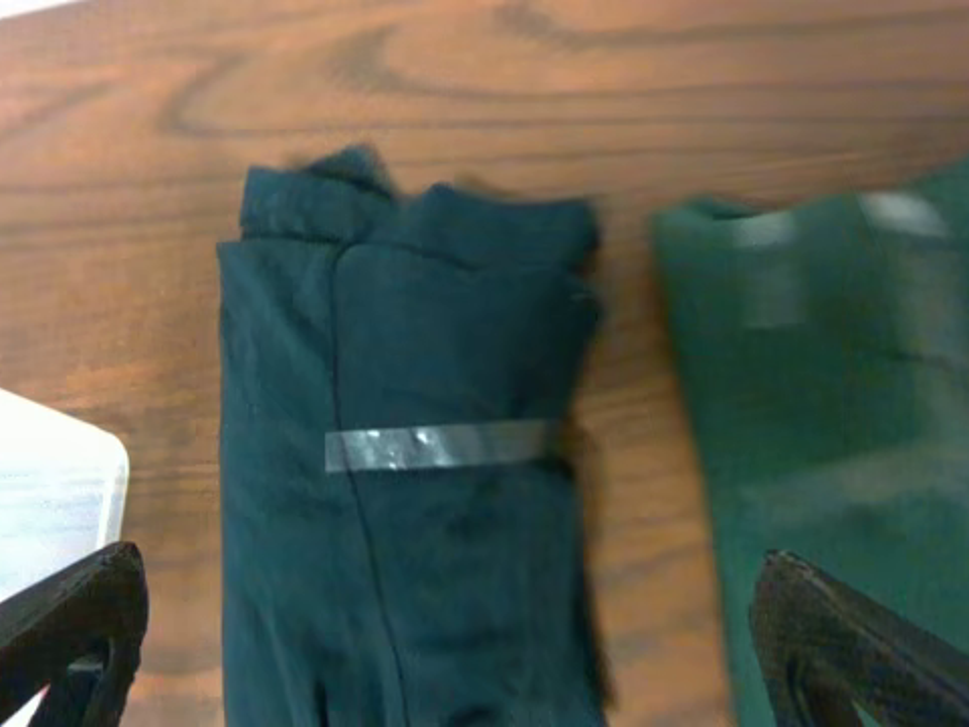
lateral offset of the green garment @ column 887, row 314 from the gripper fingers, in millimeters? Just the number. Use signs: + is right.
120
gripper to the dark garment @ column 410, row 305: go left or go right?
left
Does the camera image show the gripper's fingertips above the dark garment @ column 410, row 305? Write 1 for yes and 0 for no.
0
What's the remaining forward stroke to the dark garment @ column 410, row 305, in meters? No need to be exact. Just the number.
0.13
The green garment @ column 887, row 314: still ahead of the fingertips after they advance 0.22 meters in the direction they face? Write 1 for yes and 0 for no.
0
